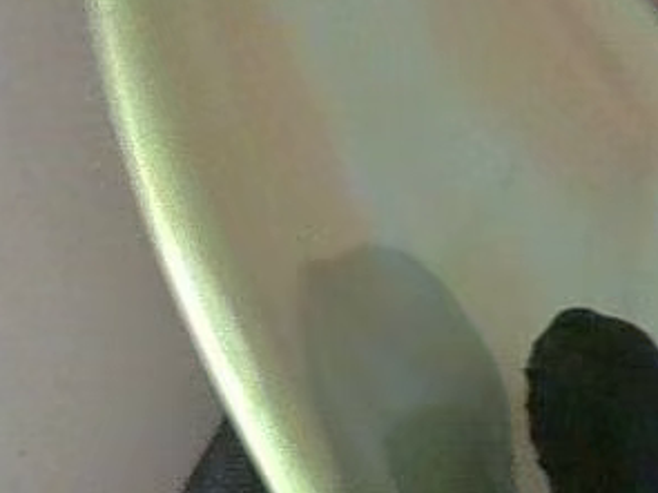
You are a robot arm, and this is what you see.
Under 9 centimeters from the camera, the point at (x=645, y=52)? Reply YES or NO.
NO
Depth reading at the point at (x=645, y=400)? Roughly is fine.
about 7 centimeters
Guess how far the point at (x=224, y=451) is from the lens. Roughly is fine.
about 7 centimeters
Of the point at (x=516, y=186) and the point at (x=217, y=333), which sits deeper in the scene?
the point at (x=516, y=186)
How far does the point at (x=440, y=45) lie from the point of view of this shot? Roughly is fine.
about 14 centimeters
